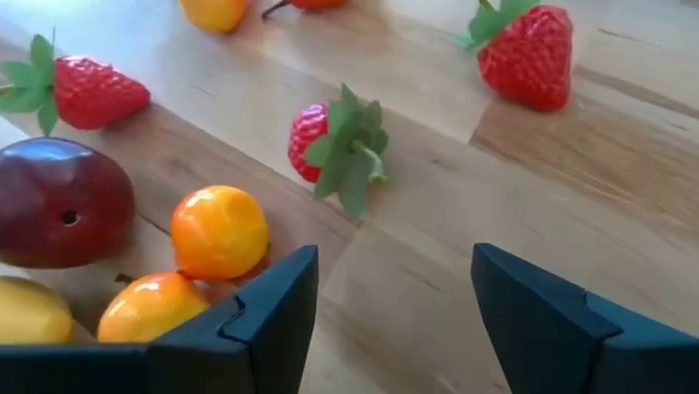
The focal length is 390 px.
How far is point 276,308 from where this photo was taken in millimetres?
70

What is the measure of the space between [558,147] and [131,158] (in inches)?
6.87

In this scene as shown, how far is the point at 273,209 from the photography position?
0.15 metres

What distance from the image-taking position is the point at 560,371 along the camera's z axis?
67 millimetres

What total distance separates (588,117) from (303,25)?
126 millimetres

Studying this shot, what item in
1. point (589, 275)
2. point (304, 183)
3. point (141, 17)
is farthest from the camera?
point (141, 17)

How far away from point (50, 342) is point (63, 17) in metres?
0.18

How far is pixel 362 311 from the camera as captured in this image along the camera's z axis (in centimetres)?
13.0

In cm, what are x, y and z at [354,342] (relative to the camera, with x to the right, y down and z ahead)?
(0.2, 4.7, 12.7)

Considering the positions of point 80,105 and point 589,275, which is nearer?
point 589,275

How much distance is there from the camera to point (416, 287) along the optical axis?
128 millimetres

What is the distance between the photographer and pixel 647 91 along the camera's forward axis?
0.436 feet

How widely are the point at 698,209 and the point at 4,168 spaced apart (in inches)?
8.71

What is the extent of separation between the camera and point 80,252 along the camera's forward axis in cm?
13.4

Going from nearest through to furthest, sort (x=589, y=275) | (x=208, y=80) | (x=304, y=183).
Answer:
(x=589, y=275) → (x=304, y=183) → (x=208, y=80)

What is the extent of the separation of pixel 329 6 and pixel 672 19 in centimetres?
13.8

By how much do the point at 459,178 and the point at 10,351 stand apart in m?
0.12

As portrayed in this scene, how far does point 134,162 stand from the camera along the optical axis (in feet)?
0.56

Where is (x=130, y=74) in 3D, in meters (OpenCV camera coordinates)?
(-0.107, -0.060, 0.191)

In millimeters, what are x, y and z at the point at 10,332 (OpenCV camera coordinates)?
(-102, 41, 120)

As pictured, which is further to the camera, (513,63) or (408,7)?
(408,7)

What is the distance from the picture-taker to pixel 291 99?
0.17 m

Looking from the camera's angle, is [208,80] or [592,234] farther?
[208,80]
